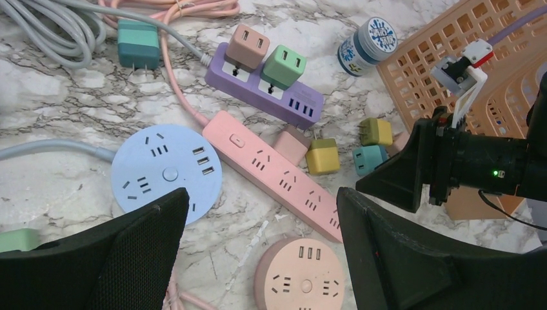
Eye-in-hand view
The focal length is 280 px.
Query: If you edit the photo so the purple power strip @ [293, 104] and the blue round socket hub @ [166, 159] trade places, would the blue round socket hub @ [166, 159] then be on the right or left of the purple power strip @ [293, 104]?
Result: right
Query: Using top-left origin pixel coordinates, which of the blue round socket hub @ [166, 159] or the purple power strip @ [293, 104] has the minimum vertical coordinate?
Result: the purple power strip
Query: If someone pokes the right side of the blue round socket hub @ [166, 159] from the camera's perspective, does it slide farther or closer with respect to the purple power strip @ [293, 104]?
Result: farther
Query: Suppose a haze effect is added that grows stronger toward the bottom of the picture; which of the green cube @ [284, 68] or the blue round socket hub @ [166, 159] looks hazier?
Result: the blue round socket hub
